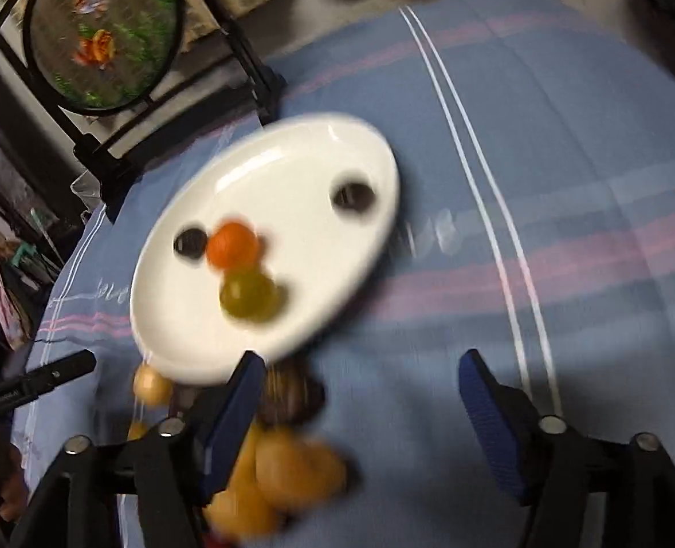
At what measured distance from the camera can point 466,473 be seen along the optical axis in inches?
5.37

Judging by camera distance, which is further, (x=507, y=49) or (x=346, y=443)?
(x=507, y=49)

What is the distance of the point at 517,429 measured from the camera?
70mm

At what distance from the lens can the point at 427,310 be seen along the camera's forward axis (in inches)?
7.59

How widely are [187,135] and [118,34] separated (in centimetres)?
20.8

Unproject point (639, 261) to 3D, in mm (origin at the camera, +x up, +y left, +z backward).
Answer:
(5, -162, -138)

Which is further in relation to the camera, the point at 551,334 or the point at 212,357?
the point at 212,357

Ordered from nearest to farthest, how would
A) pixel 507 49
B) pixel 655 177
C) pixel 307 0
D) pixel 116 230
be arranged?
pixel 655 177, pixel 507 49, pixel 116 230, pixel 307 0

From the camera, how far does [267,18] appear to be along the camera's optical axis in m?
0.856

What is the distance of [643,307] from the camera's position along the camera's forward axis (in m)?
0.127

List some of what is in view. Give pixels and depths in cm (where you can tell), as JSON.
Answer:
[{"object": "plate", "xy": [310, 150], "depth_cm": 31.6}, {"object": "round decorated panel", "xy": [107, 15]}, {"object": "orange fruit", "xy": [233, 244], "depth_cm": 25.4}]

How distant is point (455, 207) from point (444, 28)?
309 millimetres

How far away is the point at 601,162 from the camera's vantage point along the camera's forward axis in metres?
0.177

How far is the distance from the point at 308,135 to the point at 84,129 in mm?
1481

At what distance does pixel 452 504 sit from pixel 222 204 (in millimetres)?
329

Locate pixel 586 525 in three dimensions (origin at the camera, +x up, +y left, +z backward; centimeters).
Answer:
(-11.3, -10.6, -9.4)

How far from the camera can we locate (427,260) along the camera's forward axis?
0.211 metres

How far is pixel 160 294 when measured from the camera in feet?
0.982
